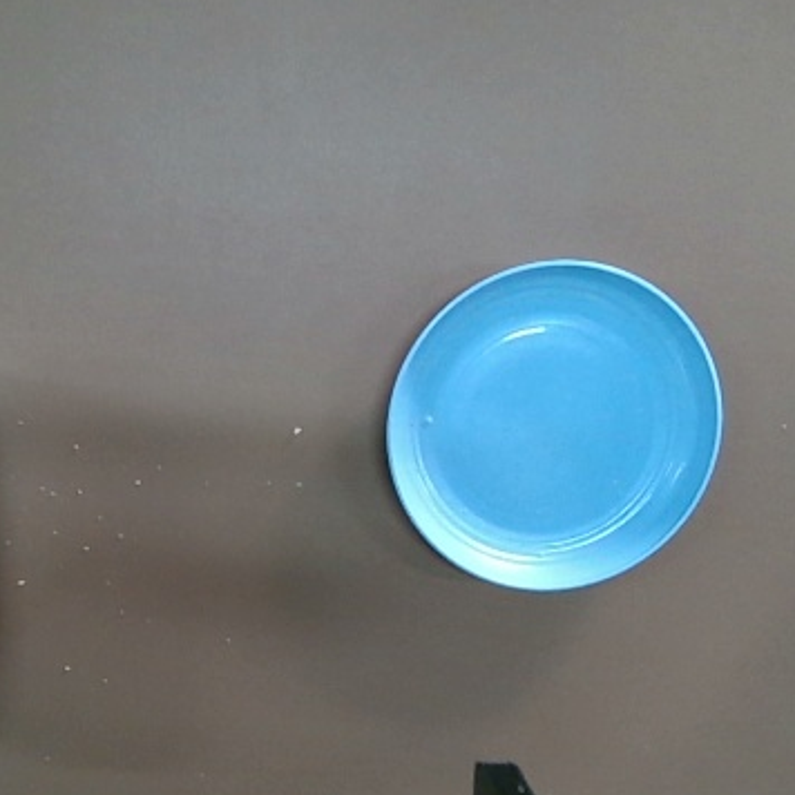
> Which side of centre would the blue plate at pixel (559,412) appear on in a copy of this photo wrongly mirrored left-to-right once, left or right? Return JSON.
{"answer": "left"}
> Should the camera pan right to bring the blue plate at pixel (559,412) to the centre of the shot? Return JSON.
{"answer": "yes"}
